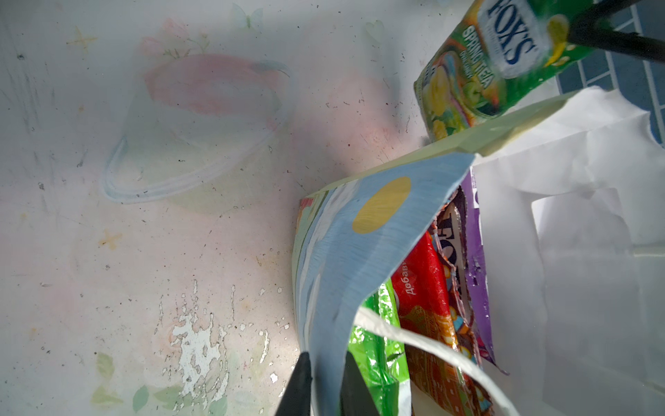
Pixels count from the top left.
- How far should I advance the hand so its fingertips are level with the green packet located at [372, 358]?
a) 0.5cm
b) 1.0cm
c) 2.2cm
- c
- left/right distance from the fingertips to the green packet located at [372, 358]
a) 2.7cm right
b) 2.7cm left
- a
- Give the up/down error between the gripper's forward axis and the green packet located at [372, 358], measured in the wrist camera view.
a) 3.5cm up
b) 3.5cm down
- b
